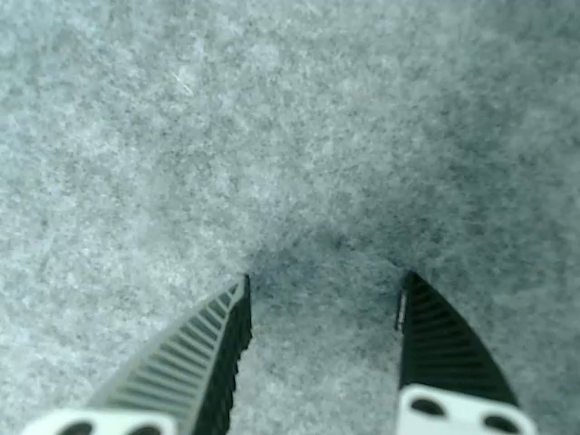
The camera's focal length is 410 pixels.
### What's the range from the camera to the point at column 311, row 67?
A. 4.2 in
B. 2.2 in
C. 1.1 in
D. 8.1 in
A

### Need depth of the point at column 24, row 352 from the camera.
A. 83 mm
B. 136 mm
B

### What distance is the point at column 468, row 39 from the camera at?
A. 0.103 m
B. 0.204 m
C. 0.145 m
A

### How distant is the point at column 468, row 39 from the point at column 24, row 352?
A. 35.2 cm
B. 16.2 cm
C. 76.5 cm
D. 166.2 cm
B

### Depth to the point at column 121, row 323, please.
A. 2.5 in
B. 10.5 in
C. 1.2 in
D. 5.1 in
D

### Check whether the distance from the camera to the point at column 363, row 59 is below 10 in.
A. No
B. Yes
B

